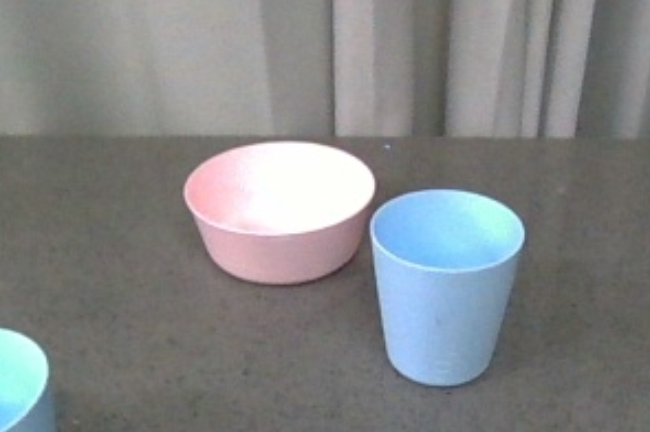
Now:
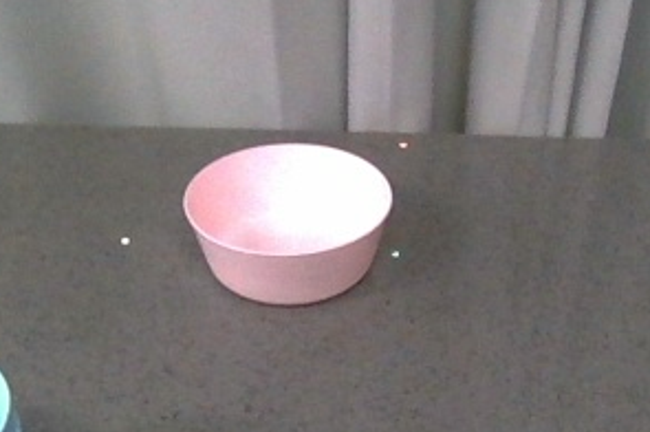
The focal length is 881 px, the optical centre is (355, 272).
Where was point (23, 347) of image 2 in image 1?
[37, 325]
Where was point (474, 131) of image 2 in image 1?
[453, 133]
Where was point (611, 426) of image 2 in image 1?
[578, 381]
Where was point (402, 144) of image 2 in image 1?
[385, 146]
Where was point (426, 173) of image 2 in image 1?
[408, 170]
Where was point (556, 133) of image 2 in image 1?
[529, 133]
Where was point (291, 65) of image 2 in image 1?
[282, 74]
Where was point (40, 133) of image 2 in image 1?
[47, 143]
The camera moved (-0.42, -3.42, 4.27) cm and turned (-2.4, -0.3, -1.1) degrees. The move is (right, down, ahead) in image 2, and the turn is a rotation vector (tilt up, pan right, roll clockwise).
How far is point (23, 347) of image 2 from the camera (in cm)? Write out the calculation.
In image 1: (37, 325)
Lens distortion: small
With the camera's turn undone = (37, 325) rotated by (2.4, 0.3, 1.1) degrees = (42, 282)
Disparity in y = 282 - 347 = -65 px
Pixels from centre = 282 - 272 = 10 px
Depth = (focal length * move down - pixels from centre * move ahead) / disparity = (881 * (-3.42) - 10 * 4.27) / (-65) = (-3013.02 - 42.7) / (-65) = -3055.72 / (-65) = 47.0 cm
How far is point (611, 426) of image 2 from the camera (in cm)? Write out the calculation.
In image 1: (578, 381)
Lens distortion: small
With the camera's turn undone = (578, 381) rotated by (2.4, 0.3, 1.1) degrees = (580, 348)
Disparity in y = 348 - 426 = -78 px
Pixels from centre = 348 - 272 = 76 px
Depth = (focal length * move down - pixels from centre * move ahead) / disparity = (881 * (-3.42) - 76 * 4.27) / (-78) = (-3013.02 - 324.52) / (-78) = -3337.54 / (-78) = 42.8 cm
